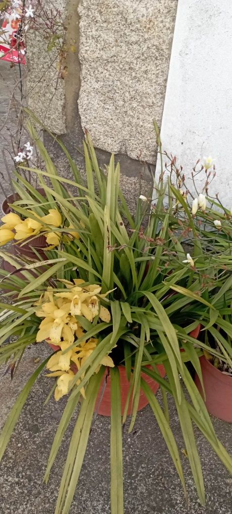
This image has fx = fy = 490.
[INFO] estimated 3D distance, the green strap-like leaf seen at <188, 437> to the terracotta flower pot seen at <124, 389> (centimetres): 23
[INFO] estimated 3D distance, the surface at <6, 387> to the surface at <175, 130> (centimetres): 80
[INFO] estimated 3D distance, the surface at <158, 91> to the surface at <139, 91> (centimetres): 5
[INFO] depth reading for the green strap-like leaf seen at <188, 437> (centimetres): 97
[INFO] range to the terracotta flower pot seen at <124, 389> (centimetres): 116
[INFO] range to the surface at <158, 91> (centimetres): 122
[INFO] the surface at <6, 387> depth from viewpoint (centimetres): 132
